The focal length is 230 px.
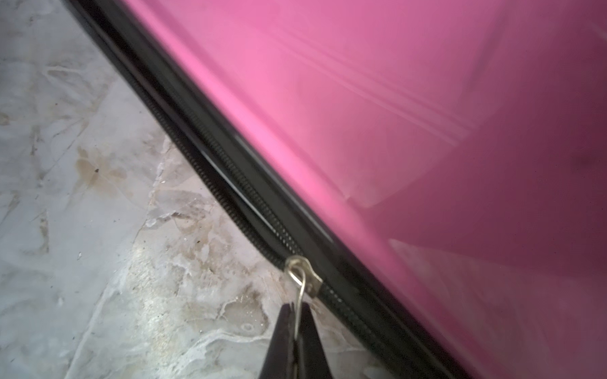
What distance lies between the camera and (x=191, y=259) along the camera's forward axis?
18.4 centimetres

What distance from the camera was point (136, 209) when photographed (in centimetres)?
19.4

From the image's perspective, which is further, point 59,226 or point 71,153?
point 71,153

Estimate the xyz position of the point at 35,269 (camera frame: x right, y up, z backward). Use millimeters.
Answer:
(-211, -59, -171)

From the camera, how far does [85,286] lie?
17.1 cm

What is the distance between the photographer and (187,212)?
0.647 ft

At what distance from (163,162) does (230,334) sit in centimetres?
15.4

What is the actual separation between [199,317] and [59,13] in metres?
0.383

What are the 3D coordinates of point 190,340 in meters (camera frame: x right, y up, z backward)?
(-0.083, -0.103, -0.166)

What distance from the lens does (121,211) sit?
193 mm

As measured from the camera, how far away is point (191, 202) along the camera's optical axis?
0.660 feet

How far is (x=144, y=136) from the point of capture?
219mm

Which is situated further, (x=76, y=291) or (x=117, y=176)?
(x=117, y=176)

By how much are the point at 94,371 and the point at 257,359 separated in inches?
4.42

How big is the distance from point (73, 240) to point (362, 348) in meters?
0.245

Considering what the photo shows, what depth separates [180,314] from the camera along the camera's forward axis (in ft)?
0.559

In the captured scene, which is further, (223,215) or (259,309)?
(223,215)
